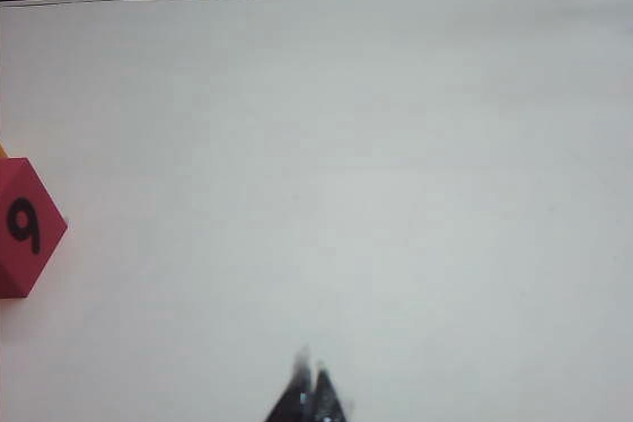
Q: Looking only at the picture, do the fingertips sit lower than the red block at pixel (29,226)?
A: Yes.
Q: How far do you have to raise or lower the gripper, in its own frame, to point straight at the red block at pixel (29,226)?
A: Down by 7.7 centimetres.
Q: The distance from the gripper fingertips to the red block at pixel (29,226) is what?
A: About 23.6 centimetres.
